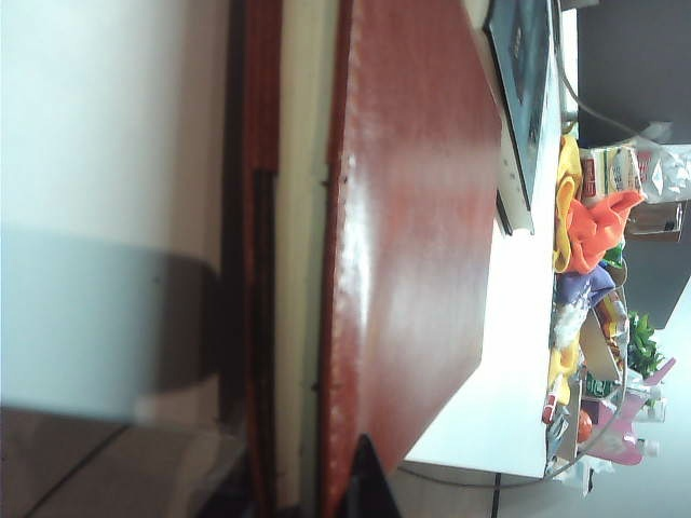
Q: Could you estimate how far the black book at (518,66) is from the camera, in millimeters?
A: 293
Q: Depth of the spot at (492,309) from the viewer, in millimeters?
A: 399
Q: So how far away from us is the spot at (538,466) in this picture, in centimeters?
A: 83.5
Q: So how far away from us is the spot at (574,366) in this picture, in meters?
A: 0.961
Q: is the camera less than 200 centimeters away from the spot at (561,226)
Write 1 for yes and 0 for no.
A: 1
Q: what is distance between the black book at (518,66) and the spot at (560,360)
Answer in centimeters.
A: 77.9
